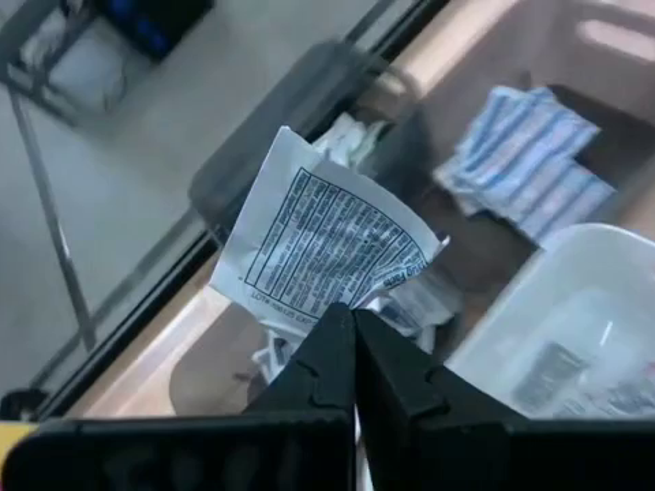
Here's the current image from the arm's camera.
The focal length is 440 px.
The spot at (485,156) and the white dish at (640,293) sit about 14.1 cm from each other.
The z-distance from the camera to the white dish at (640,293) is 25.7 cm.
The vector from the spot at (449,97) to the spot at (500,220) has a length of 10.1 cm.
